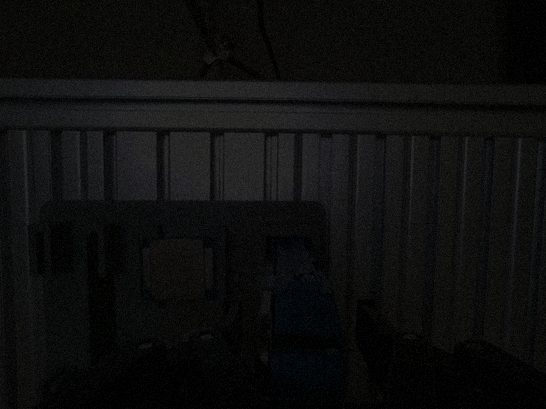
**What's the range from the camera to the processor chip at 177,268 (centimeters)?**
23.0 cm

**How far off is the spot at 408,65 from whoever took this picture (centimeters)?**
103.4 cm

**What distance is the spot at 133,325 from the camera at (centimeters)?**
24.3 cm

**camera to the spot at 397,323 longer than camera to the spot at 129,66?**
No

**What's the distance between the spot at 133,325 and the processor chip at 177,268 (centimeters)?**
5.8 cm

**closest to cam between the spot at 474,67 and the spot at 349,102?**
The spot at 349,102

